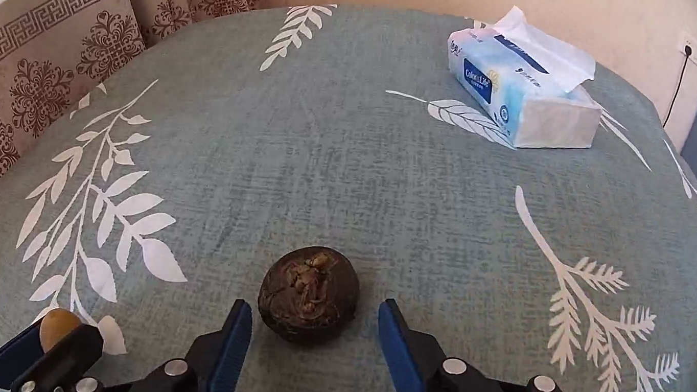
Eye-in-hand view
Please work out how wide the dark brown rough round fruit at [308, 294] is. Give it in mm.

~38 millimeters.

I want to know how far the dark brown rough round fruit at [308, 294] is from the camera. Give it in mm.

~114 millimeters.

